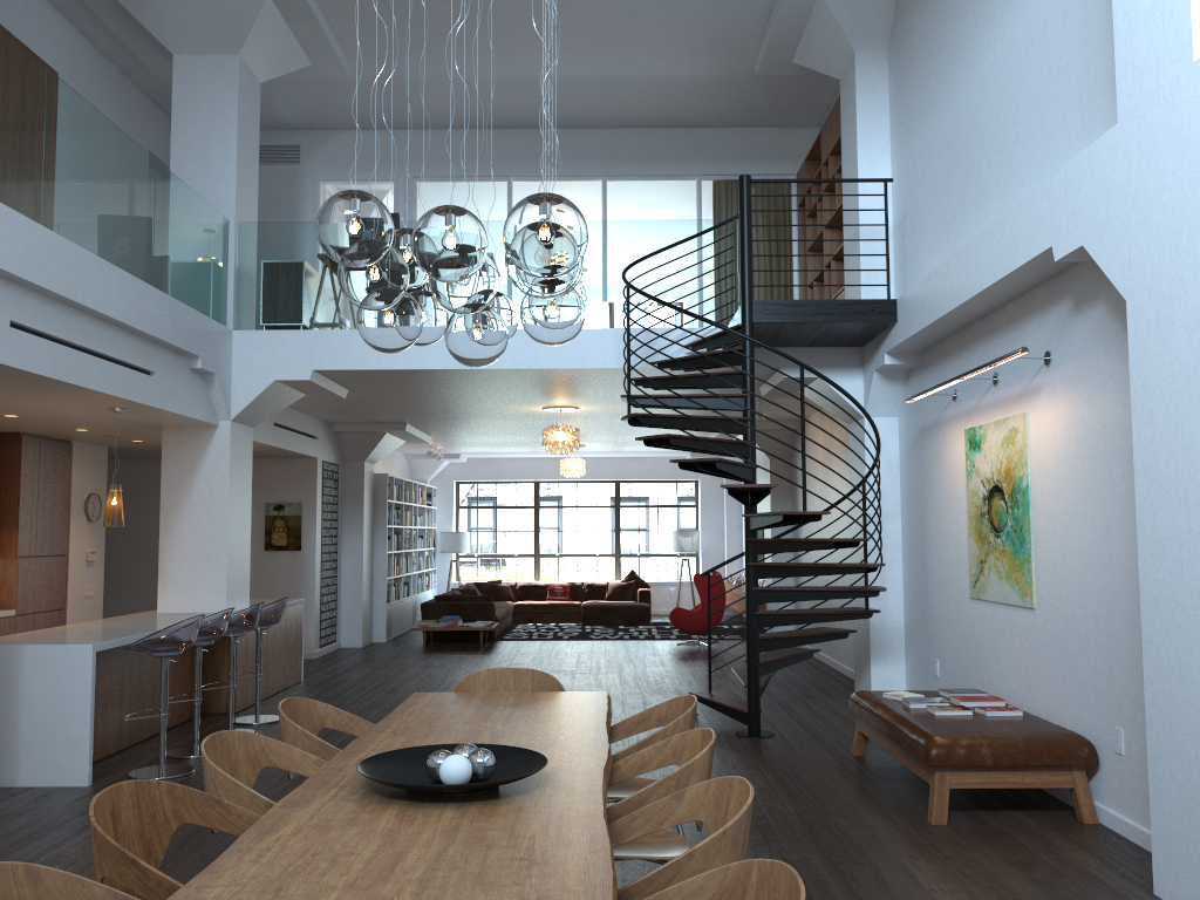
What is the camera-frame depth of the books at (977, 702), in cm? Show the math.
Edges: (950, 701), (1005, 701)
True size across the view ≈ 34.6 cm
Size in the image = 1005 - 950 = 55 px
Focal length ≈ 1040 px
Distance = focal length · true size / size in the image = 1040 · 34.6 / 55 = 654.3 cm
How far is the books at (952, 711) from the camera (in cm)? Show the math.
Edges: (926, 710), (973, 712)
True size across the view ≈ 27.5 cm
Size in the image = √((973 - 926)² + (712 - 710)²) = 47 px
Distance = focal length · true size / size in the image = 1040 · 27.5 / 47 = 608.5 cm
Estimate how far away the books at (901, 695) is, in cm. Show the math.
Edges: (882, 695), (922, 694)
True size across the view ≈ 25.8 cm
Size in the image = √((922 - 882)² + (695 - 694)²) = 40 px
Distance = focal length · true size / size in the image = 1040 · 25.8 / 40 = 670.8 cm
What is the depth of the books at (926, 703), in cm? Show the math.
Edges: (902, 704), (949, 702)
True size across the view ≈ 29.3 cm
Size in the image = √((949 - 902)² + (704 - 702)²) = 47 px
Distance = focal length · true size / size in the image = 1040 · 29.3 / 47 = 648.3 cm
